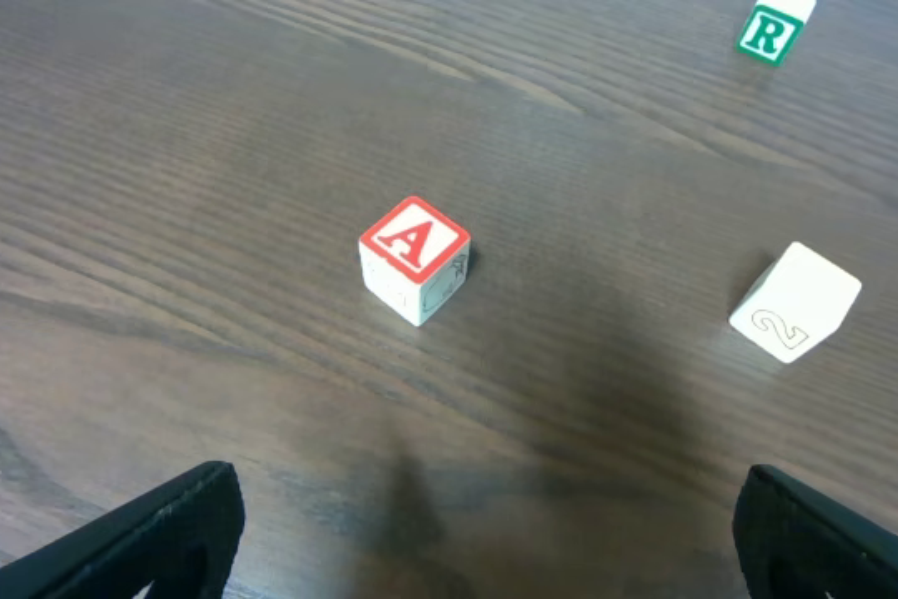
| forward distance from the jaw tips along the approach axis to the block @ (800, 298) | 111 mm |
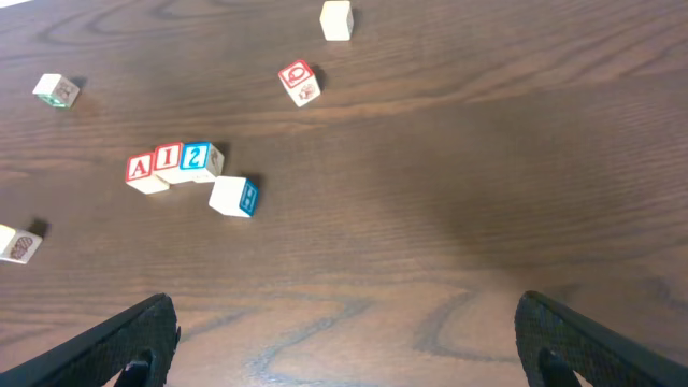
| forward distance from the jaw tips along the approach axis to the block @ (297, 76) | 304 mm |
